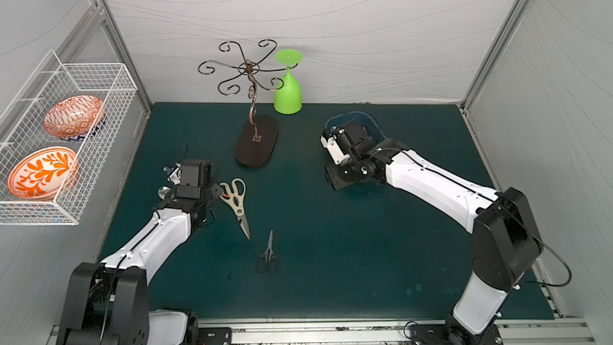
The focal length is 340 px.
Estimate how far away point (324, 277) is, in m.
0.86
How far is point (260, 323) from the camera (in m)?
0.79
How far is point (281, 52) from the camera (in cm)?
91.0
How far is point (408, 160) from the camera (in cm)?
59.2
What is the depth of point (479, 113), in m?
1.22
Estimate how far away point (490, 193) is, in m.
0.51
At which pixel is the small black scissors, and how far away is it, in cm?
(267, 261), 87.2 cm
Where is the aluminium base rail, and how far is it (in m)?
(256, 344), 0.764 m
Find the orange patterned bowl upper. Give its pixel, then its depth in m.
(70, 117), 0.736 m
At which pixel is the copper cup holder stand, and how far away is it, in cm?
(256, 145), 110.8 cm
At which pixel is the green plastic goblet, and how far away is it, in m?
(288, 92), 0.945 m
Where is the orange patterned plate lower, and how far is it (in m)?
(54, 169), 0.653 m
